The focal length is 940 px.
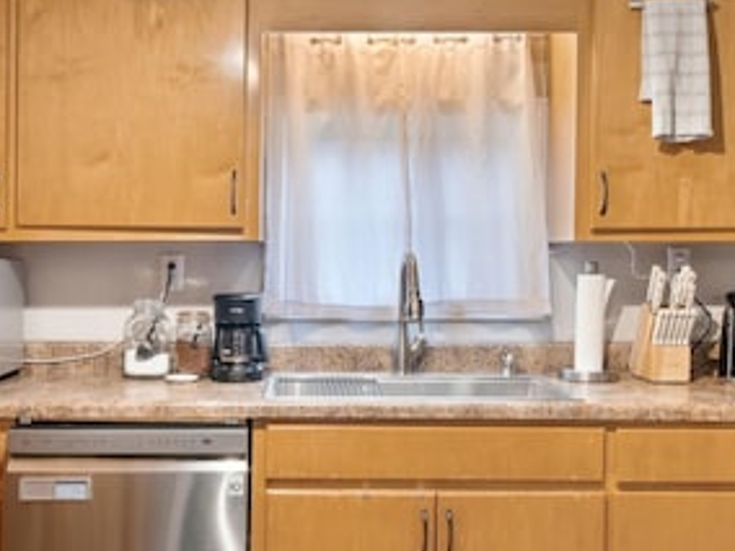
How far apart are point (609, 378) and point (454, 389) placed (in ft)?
1.54

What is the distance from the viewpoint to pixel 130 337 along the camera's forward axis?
2883 millimetres

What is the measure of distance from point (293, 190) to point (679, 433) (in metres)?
1.34

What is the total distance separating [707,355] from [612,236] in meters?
0.52

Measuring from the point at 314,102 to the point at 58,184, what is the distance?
2.79 feet

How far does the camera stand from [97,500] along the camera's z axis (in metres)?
2.28

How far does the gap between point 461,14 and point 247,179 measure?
0.80 metres

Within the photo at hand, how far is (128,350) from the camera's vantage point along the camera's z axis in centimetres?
286

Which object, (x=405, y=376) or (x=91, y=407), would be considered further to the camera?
(x=405, y=376)

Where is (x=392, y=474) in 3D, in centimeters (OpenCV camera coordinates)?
(6, 51, 241)

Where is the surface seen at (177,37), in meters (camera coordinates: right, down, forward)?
(-0.55, -0.69, 2.70)

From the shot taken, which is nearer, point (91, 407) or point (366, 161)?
point (91, 407)

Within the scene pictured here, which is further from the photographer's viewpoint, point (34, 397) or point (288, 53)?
point (288, 53)

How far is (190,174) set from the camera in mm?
2712

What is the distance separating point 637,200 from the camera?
9.31 feet

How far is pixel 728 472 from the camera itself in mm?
2466

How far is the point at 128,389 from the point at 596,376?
1387 mm

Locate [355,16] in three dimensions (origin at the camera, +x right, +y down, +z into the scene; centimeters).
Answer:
(-4, -76, 276)

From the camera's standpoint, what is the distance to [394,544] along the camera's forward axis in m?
2.40

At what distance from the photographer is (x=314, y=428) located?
2.39 meters

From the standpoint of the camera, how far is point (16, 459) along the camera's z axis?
2.30m
